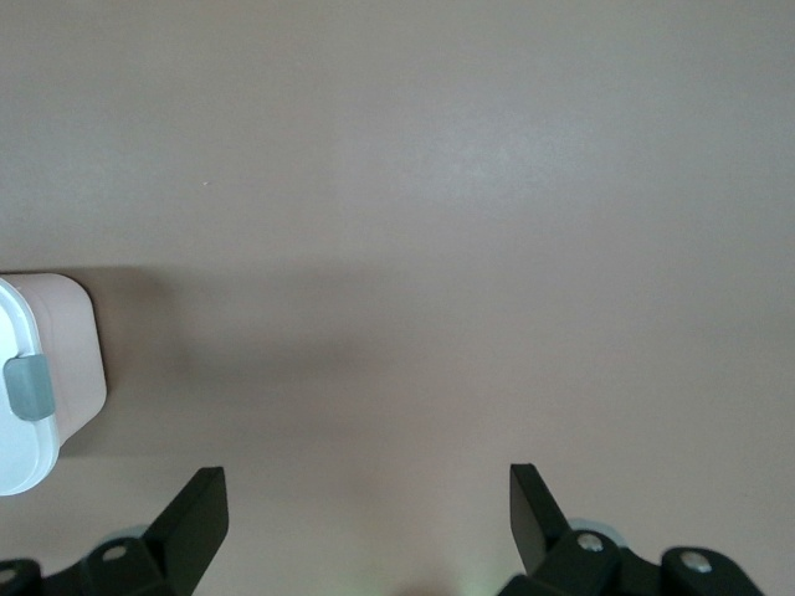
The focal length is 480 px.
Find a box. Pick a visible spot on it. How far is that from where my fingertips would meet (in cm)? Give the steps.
Where the fingertips would meet: pixel (368, 474), depth ≈ 16.4 cm
Box: pixel (50, 360), depth ≈ 49.9 cm
Ahead = object depth - fingertip depth = 49.9 - 16.4 = 33.5 cm
Right of the fingertips ≈ -35.6 cm
Down from the fingertips ≈ 0.4 cm
Distance = √(ahead² + right² + down²) = √(33.5² + (-35.6)² + 0.4²) = 48.9 cm
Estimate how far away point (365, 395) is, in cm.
63.1
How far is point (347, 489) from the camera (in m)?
0.660
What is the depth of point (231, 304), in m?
0.610
